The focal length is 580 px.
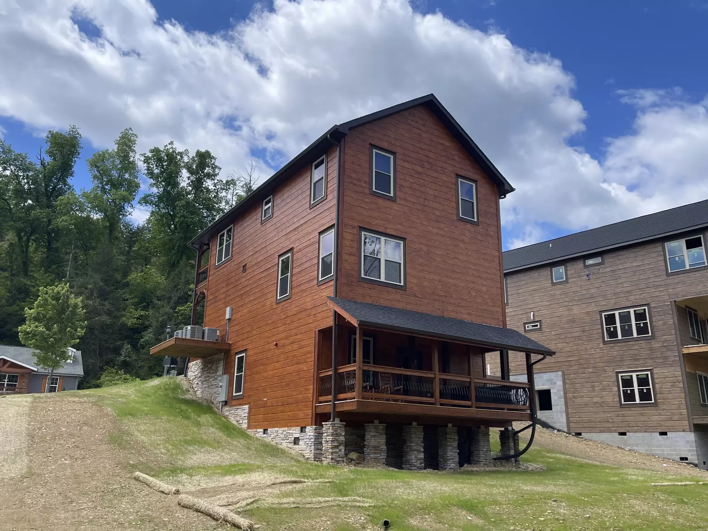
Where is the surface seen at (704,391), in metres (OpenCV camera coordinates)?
(15.55, 5.59, 25.56)

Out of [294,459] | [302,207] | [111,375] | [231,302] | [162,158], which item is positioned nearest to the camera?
[294,459]

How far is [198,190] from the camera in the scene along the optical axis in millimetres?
50938

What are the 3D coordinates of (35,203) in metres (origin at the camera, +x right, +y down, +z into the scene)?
(-29.06, -5.67, 52.47)

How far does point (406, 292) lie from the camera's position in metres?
17.8

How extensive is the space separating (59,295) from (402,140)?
2217 centimetres

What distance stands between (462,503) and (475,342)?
671 cm

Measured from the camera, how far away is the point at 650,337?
25.6m

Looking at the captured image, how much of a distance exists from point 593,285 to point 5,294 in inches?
1725

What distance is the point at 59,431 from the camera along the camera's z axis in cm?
1520

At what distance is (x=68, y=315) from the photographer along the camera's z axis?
31.2m

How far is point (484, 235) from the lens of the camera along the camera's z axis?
20.9 meters

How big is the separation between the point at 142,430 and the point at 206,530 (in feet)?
31.5

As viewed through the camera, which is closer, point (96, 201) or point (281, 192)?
point (281, 192)

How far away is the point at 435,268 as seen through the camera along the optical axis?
1889 cm

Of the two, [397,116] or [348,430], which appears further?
[397,116]

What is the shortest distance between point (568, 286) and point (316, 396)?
17.9 meters

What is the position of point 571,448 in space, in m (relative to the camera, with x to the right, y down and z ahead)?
(9.00, 7.55, 23.81)

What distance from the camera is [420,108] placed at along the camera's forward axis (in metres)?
20.5

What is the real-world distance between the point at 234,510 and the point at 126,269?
48409 mm

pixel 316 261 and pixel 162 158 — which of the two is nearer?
pixel 316 261

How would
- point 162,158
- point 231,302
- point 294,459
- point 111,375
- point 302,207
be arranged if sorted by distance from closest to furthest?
1. point 294,459
2. point 302,207
3. point 231,302
4. point 111,375
5. point 162,158

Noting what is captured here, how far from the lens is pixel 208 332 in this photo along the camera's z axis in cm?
2334
